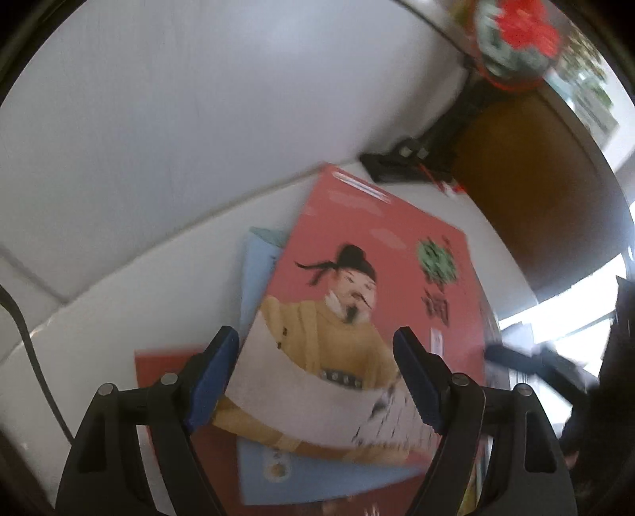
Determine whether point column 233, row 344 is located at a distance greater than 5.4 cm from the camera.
Yep.
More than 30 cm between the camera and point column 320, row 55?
Nope.
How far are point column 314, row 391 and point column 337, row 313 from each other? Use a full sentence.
In the real scene, point column 314, row 391 and point column 337, row 313 are separated by 4.4 cm, point to point.
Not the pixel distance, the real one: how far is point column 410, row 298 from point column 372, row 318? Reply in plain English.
Straight-line distance, point column 410, row 298 to point column 372, row 318: 3.5 cm.
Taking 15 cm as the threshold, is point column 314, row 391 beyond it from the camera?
Nope.
